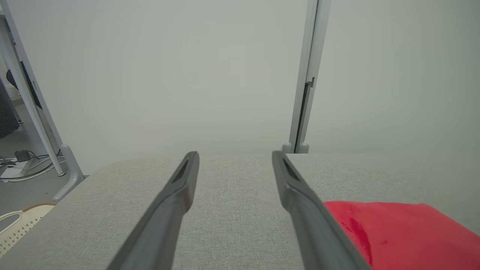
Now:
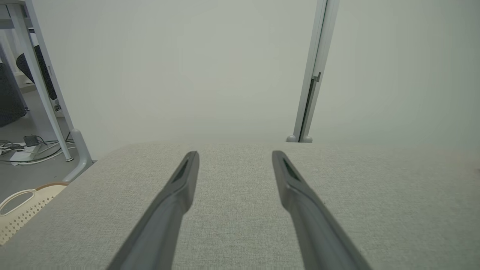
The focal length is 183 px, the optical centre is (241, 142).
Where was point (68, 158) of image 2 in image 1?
[60, 173]
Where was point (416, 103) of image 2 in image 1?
[414, 105]
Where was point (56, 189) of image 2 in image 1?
[44, 209]
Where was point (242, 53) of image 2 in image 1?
[232, 60]
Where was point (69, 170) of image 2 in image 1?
[59, 186]
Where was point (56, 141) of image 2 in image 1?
[47, 156]
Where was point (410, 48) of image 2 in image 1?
[406, 48]
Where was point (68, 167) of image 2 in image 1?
[59, 184]
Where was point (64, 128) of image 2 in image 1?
[53, 141]
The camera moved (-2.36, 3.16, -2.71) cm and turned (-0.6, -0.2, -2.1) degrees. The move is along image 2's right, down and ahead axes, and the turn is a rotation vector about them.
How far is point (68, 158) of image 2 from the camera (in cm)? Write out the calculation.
In image 1: (60, 173)
Lens distortion: too large to triangulate
Depth ≈ 97.4 cm
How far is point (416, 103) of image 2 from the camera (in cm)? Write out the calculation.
In image 1: (414, 105)
Lens distortion: too large to triangulate
Depth ≈ 73.1 cm
